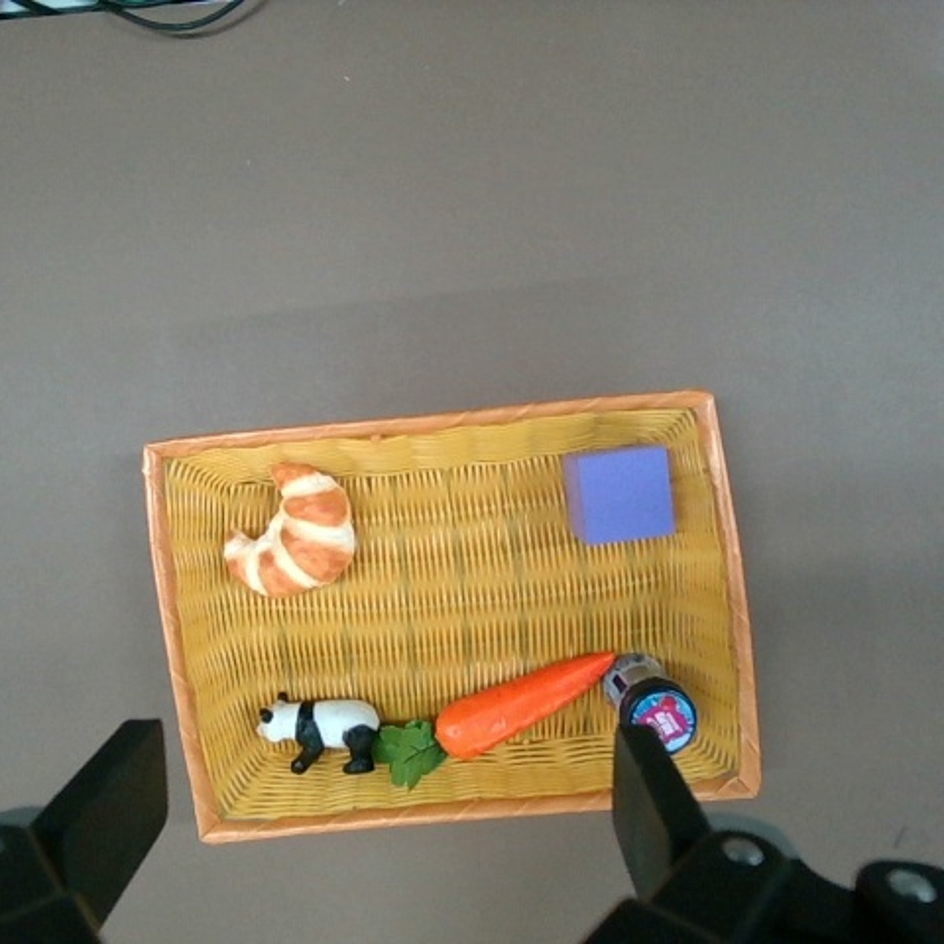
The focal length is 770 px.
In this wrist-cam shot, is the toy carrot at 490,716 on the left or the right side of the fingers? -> Right.
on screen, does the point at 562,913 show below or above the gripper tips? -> Below.
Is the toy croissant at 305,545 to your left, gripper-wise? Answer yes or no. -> Yes.
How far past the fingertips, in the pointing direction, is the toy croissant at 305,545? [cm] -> 36.9 cm.
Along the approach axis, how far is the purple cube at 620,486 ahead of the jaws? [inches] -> 13.9 in.
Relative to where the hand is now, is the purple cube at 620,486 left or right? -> Right.
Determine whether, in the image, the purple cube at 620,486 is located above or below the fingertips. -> Above.
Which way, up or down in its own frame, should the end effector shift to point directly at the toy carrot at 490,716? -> Down.
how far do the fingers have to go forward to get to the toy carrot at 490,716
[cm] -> 37.7 cm.
